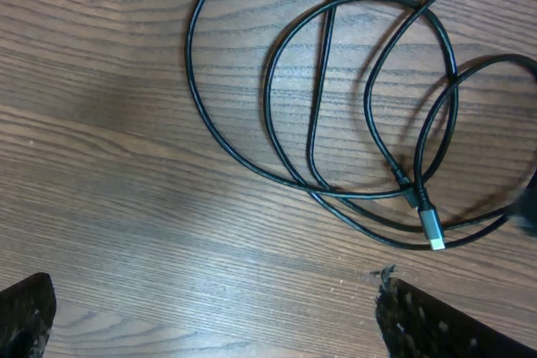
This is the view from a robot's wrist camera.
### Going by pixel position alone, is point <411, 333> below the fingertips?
yes

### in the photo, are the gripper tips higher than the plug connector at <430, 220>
no

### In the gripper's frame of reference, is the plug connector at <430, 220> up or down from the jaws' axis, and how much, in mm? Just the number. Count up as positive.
-67

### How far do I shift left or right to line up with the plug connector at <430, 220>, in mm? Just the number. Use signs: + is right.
158

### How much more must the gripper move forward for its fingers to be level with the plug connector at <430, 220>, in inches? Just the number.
5.4

